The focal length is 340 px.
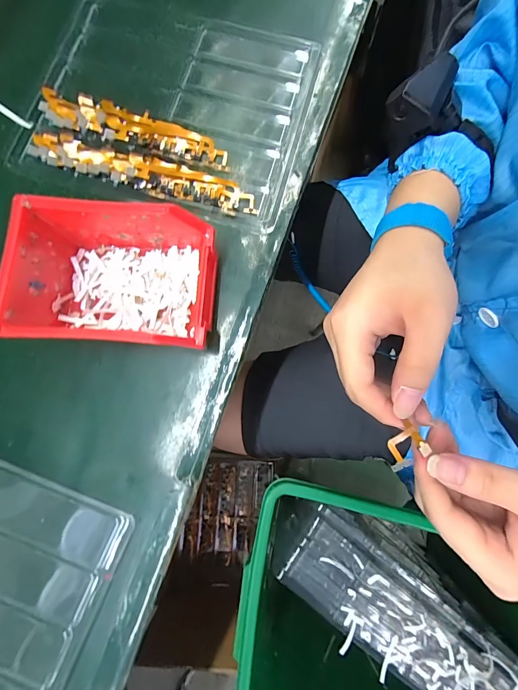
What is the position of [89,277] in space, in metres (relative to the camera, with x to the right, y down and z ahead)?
(-0.153, -0.066, 0.323)

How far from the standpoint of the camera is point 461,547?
180 mm

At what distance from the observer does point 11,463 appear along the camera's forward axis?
1.022ft

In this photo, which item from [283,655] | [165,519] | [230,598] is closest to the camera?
[165,519]

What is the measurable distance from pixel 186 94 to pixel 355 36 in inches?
8.00

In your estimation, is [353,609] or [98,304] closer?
[98,304]

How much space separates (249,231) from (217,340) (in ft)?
0.356

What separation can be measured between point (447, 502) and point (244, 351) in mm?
189

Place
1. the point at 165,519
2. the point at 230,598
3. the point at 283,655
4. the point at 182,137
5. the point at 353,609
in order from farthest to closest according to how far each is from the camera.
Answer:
the point at 230,598
the point at 283,655
the point at 353,609
the point at 182,137
the point at 165,519

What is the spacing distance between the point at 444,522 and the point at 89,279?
0.329 metres

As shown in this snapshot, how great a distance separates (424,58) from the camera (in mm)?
696

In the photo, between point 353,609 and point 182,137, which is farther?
point 353,609

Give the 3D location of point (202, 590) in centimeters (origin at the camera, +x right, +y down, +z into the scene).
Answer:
(-11.9, 53.9, 83.3)

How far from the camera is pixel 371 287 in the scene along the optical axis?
0.188 metres

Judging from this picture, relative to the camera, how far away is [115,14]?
351 mm

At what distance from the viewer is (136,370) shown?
314mm

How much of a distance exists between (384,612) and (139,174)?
1.913 feet

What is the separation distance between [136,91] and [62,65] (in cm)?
8.6

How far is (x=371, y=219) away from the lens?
433 millimetres

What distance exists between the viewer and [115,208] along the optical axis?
25.8cm

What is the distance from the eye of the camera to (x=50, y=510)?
306 mm

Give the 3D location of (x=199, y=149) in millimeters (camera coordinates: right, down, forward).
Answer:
(-58, -201, 331)

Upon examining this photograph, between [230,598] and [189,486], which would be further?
[230,598]
